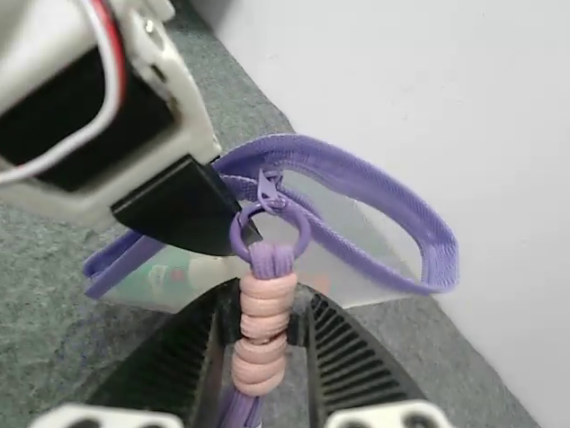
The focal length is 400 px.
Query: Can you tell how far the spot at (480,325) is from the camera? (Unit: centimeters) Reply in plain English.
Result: The camera sees the spot at (480,325) at a depth of 49.9 cm.
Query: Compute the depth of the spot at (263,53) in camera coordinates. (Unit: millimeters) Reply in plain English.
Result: The spot at (263,53) sits 582 mm from the camera.
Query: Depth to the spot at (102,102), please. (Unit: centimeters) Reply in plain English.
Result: From where the picture was taken, the spot at (102,102) is about 8.3 cm away.
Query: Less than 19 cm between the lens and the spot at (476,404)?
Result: no
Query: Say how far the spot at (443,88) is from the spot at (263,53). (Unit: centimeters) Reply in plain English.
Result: From the spot at (443,88) to the spot at (263,53) it is 26.1 cm.
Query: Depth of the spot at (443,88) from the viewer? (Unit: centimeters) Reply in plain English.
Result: Relative to the camera, the spot at (443,88) sits at a depth of 45.0 cm.
